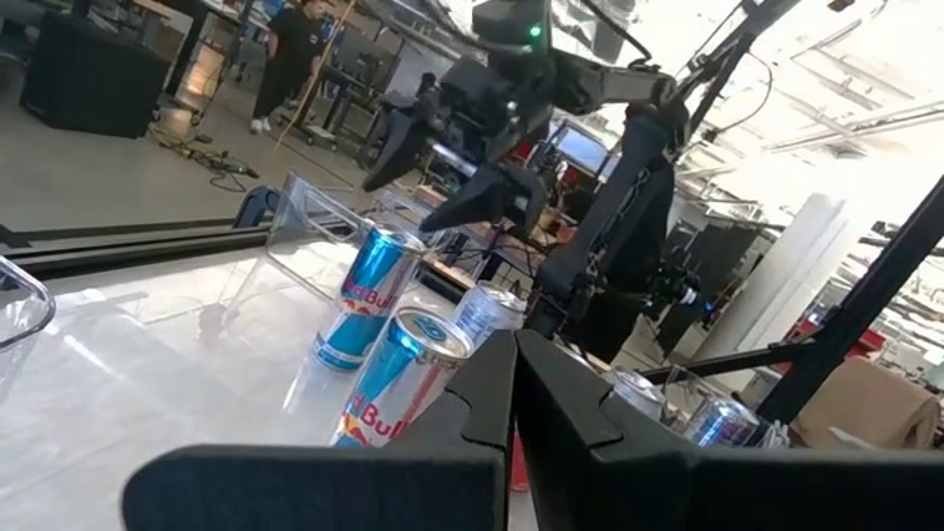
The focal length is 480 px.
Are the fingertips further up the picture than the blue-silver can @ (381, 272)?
no
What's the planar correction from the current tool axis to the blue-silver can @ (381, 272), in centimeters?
left 10 / down 9
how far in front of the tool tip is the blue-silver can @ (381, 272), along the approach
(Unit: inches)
12
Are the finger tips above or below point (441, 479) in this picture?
above
